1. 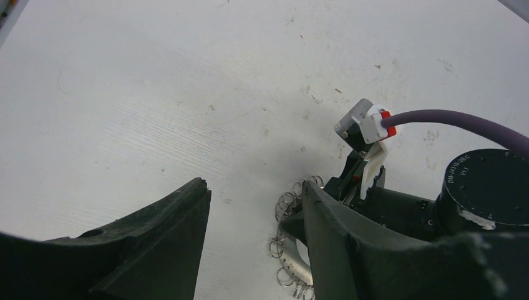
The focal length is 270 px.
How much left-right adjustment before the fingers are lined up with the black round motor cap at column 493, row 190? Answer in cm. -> 14.1 centimetres to the right.
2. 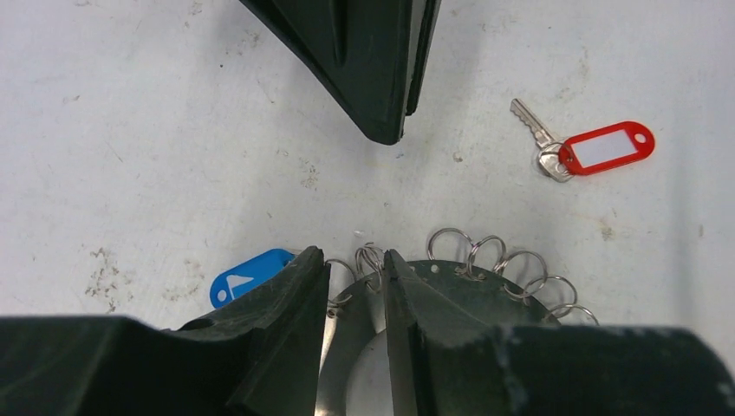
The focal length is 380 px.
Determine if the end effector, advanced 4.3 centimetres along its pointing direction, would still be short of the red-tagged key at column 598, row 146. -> Yes.
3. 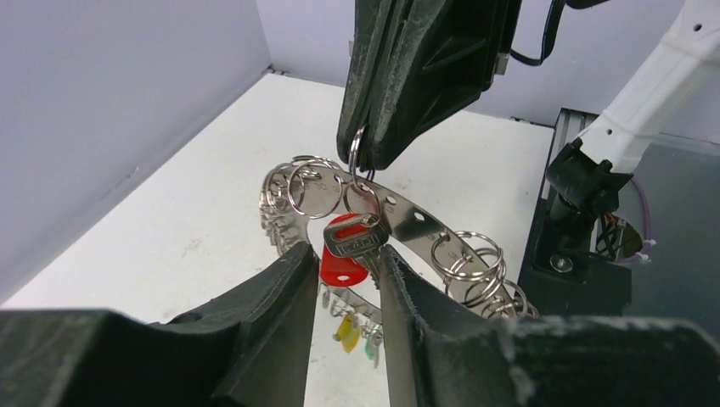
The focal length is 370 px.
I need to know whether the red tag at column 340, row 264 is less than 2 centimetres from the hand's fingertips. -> Yes.
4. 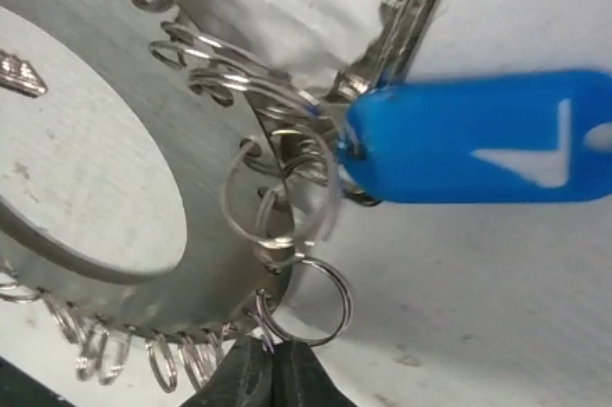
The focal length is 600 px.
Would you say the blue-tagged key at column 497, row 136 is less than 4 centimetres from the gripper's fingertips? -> No.
